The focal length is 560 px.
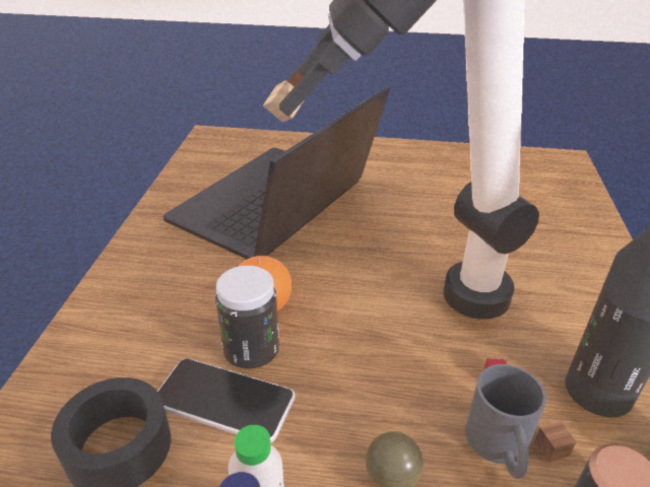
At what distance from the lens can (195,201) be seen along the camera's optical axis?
956 millimetres

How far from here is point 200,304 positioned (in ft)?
2.521

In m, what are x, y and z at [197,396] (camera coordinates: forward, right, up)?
(0.636, -0.145, -0.174)

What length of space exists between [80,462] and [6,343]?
1559 mm

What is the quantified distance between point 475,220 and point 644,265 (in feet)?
0.664

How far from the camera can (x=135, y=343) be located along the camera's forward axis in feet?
2.331

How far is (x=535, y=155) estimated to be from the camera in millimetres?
1125

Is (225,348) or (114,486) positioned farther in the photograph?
(225,348)

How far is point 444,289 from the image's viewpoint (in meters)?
0.777

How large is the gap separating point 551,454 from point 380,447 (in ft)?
0.607

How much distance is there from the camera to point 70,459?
0.528 meters

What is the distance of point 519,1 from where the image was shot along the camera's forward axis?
499mm

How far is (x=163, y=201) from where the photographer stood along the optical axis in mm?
978

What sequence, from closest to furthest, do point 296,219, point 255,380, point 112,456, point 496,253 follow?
point 112,456
point 255,380
point 496,253
point 296,219

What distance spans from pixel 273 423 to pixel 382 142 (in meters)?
0.713

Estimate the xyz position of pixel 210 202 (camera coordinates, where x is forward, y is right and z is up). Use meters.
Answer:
(0.954, -0.196, 0.070)

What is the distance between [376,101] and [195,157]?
1.338 feet

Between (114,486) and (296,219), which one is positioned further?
(296,219)

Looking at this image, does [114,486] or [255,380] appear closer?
[114,486]

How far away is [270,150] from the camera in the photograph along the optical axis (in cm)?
110.7

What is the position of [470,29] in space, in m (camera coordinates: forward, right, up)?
(0.525, 0.137, 0.201)

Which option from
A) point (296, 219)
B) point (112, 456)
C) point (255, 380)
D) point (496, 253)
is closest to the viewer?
point (112, 456)

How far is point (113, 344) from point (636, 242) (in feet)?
1.995
